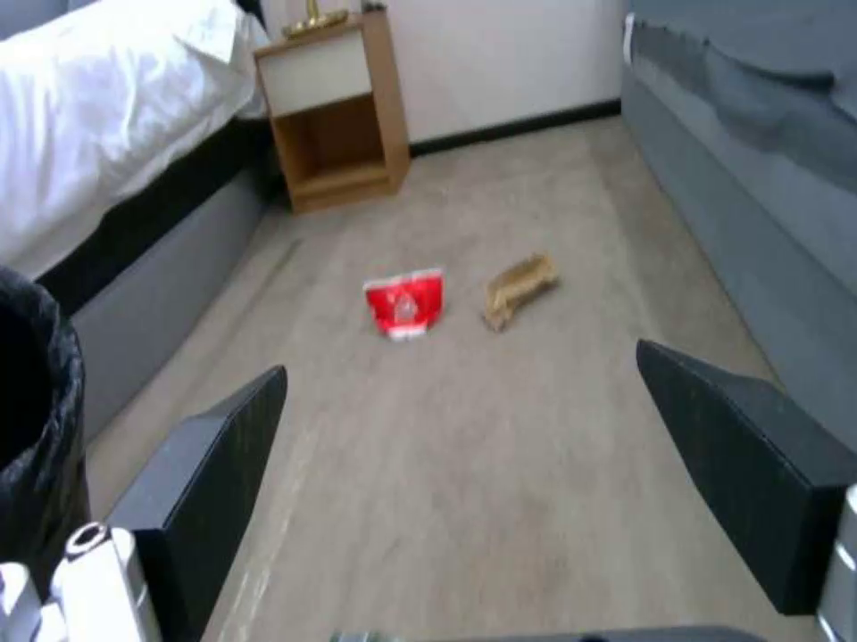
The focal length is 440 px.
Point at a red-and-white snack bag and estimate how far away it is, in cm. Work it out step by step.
Pixel: (406, 301)
Edge pixels: (374, 313), (442, 298)
Apparent span = √((442 − 374)² + (313 − 298)²) = 70 px
True span ≈ 14.4 cm
Distance = focal length × true span ÷ apparent span = 440 × 14.4 ÷ 70 = 90.5 cm
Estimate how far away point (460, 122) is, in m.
1.740
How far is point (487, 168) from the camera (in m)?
1.545
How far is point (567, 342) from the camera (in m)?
0.794
